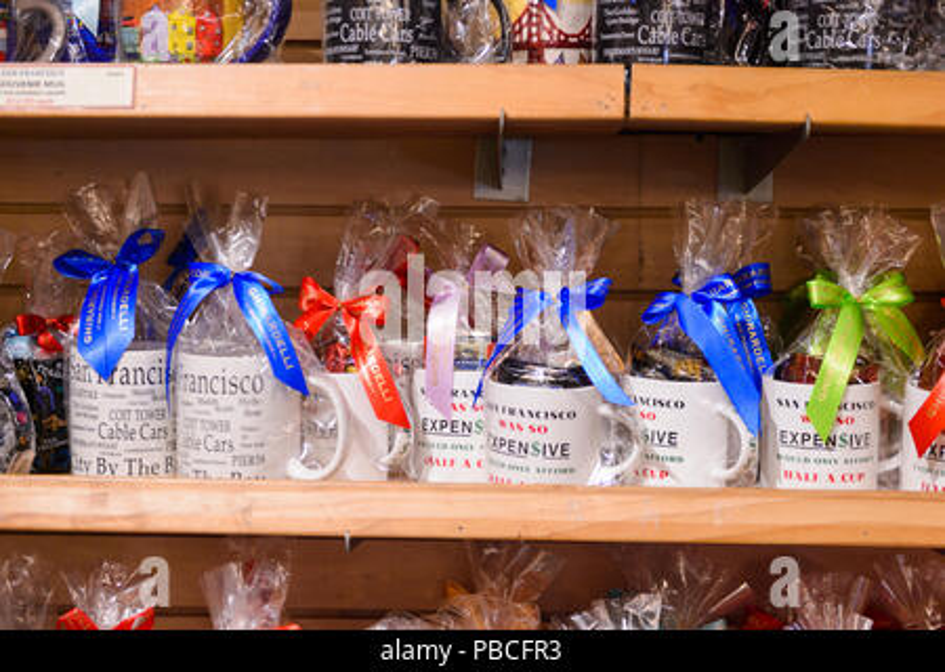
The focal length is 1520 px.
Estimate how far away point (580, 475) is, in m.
1.06
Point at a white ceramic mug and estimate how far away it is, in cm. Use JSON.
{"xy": [242, 418], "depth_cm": 106.6}
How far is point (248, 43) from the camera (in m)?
1.09
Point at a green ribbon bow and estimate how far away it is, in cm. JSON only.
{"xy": [853, 337], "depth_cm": 106.6}
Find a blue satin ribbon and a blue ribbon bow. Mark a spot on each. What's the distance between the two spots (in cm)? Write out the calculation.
Blue satin ribbon: pixel (572, 328), depth: about 106.6 cm
Blue ribbon bow: pixel (712, 341), depth: about 106.6 cm
Offset in the image plane: about 9.9 cm
Depth offset = 106.6 - 106.6 = 0.0 cm
Distance = sqrt(offset in the image plane^2 + depth offset^2) = sqrt(9.9^2 + 0.0^2) = 9.9 cm
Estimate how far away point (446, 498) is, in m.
1.04
